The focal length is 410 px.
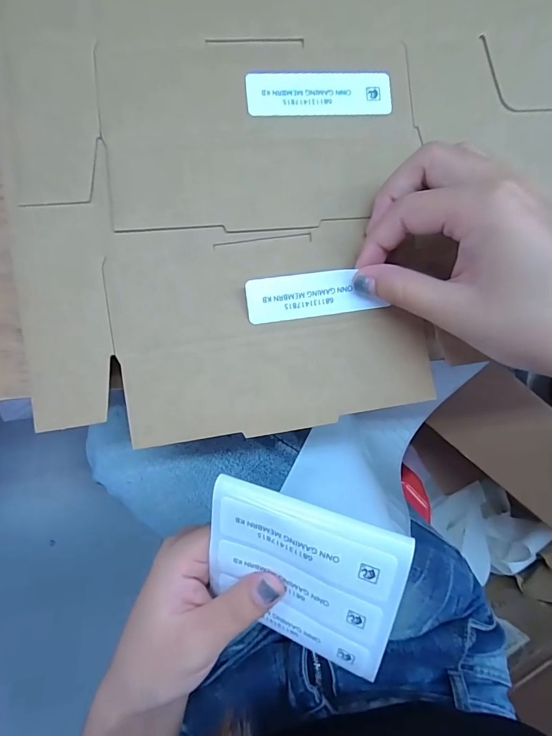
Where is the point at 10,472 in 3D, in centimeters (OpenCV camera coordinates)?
(-79.0, 31.1, 120.7)

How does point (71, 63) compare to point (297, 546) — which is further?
point (71, 63)

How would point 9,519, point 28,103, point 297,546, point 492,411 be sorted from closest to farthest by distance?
point 297,546, point 28,103, point 492,411, point 9,519

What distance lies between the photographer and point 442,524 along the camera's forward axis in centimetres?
88.2

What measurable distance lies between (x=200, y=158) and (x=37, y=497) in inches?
55.34

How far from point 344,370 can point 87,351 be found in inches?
5.04

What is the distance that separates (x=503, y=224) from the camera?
15.4cm

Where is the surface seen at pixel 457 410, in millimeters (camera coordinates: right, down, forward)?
(291, 68, 649)

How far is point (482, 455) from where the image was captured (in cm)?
65.4

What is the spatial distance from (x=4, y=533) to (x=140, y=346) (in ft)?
4.541

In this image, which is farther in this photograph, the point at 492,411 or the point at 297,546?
the point at 492,411

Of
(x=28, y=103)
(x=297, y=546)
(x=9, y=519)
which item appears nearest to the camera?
(x=297, y=546)

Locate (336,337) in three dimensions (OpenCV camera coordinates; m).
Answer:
(0.031, -0.016, 0.212)

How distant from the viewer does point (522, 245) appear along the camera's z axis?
0.153 metres

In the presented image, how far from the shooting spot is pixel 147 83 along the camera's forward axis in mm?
204

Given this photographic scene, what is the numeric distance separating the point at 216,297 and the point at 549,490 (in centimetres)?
63.0

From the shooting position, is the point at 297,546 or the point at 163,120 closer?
the point at 297,546

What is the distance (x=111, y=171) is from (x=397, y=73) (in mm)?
158

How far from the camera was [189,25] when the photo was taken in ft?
0.679

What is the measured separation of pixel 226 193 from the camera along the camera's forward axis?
20.5 cm

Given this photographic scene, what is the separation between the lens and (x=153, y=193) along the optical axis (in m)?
0.202

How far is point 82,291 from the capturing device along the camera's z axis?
0.199 metres

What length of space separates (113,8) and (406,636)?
0.466 meters
